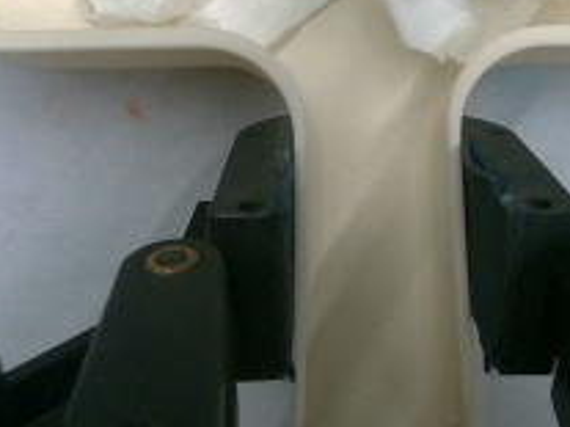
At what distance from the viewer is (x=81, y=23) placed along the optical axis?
4.09 inches

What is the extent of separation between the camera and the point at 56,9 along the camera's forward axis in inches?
4.11

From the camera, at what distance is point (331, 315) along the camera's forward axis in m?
0.098

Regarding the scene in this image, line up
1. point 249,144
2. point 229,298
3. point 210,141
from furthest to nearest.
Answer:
point 210,141 > point 249,144 > point 229,298

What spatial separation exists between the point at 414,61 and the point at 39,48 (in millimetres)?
57

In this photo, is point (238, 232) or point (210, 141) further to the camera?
point (210, 141)

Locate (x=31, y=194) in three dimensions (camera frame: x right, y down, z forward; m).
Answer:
(-0.046, -0.004, 0.113)

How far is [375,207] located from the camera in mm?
98

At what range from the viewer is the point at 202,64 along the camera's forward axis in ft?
0.322

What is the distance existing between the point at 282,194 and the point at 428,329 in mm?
38

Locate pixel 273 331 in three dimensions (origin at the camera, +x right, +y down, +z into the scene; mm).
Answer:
(-1, 15, 76)

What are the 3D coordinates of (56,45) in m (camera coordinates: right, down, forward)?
(-0.031, -0.023, 0.086)

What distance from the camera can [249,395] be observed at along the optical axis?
0.102 metres

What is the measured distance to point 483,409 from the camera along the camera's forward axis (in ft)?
0.328

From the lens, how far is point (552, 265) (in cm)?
7.1

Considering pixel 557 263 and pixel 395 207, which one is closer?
pixel 557 263

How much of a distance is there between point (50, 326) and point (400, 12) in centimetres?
8.2

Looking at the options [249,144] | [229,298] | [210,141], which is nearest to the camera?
[229,298]

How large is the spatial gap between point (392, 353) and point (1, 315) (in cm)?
7.0

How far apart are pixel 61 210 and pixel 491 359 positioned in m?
0.079

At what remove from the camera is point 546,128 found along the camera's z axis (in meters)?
0.106

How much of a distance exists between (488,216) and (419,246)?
0.071 ft

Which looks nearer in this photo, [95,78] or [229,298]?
[229,298]
